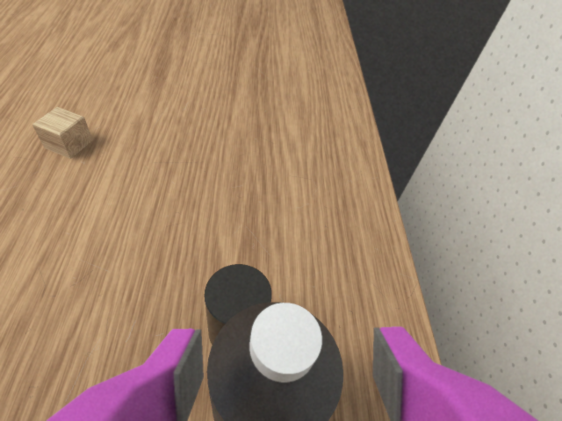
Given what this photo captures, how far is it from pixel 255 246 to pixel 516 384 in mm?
623

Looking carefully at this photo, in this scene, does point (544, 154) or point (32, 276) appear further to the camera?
point (544, 154)

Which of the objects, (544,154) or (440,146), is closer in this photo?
(544,154)

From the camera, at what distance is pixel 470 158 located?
2.794ft

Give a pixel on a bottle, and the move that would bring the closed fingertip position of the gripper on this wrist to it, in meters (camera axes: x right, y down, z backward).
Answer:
[275,367], offset (-0.005, 0.008, -0.005)

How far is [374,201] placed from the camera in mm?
401

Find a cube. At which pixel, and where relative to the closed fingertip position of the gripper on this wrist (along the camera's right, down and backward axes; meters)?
(63,132), offset (-0.219, -0.133, -0.225)

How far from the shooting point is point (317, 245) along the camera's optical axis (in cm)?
35.7

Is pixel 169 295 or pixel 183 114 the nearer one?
pixel 169 295

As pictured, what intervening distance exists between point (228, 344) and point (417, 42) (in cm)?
243.4

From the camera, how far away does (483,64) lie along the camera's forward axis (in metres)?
0.823

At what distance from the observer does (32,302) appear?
0.959 feet

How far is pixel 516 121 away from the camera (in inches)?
27.93

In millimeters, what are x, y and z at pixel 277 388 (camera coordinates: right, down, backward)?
(-2, 77, -160)

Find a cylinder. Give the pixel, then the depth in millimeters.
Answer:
[234,294], 242 millimeters

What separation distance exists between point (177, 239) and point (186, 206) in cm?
4.0

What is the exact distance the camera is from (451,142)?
933 millimetres

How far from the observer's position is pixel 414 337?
0.310m

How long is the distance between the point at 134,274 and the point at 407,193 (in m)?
1.010

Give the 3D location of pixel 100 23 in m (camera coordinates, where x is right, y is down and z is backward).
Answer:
(-0.279, -0.289, -0.569)
